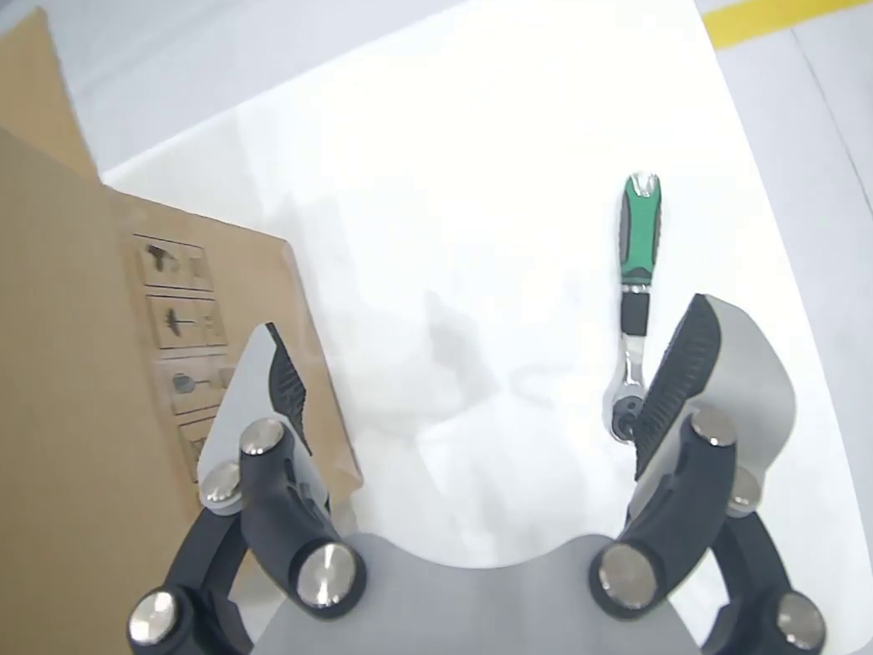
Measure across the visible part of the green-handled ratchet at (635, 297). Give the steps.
Actual span ~ 19.8 cm
Edges: (627, 442), (643, 172)
Span in the image = sqrt((643 - 627)**2 + (442 - 172)**2) = 270 px
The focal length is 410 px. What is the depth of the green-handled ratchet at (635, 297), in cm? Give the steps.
Depth = focal length * actual span / span in the image = 410 * 19.8 / 270 = 30.1 cm
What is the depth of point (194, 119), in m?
1.225
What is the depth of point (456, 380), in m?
0.339
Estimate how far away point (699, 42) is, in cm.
31.5
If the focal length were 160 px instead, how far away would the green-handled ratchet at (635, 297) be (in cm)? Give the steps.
Depth = focal length * actual span / span in the image = 160 * 19.8 / 270 = 11.7 cm
